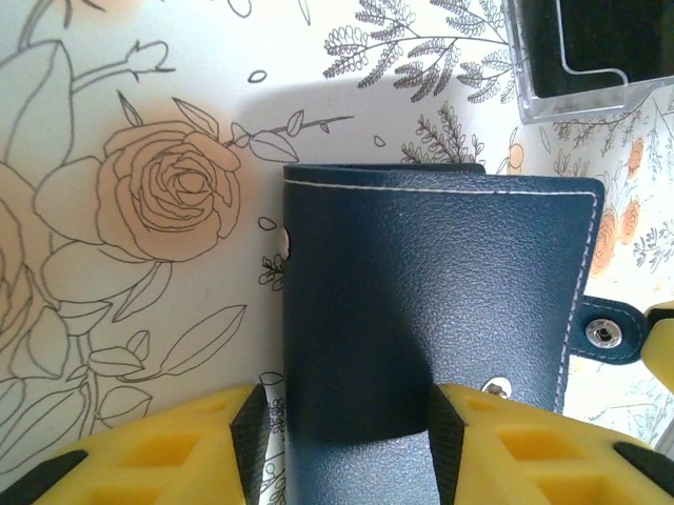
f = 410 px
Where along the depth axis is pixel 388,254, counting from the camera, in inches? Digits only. 3.2
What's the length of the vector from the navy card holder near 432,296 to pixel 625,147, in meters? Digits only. 0.195
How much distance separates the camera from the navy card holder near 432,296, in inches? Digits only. 3.4
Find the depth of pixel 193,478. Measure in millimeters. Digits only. 56
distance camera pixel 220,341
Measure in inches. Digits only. 3.4
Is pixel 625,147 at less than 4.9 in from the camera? no
